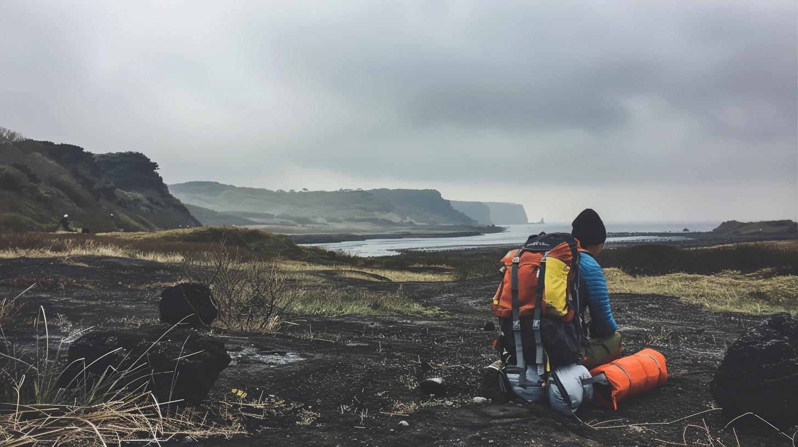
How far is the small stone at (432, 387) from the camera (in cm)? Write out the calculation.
Endpoints: (419, 386), (446, 386)
Actual size ≈ 28.2 cm
Apparent size = 446 - 419 = 27 px
Focal length ≈ 490 px
Distance = focal length · actual size / apparent size = 490 · 28.2 / 27 = 511.8 cm
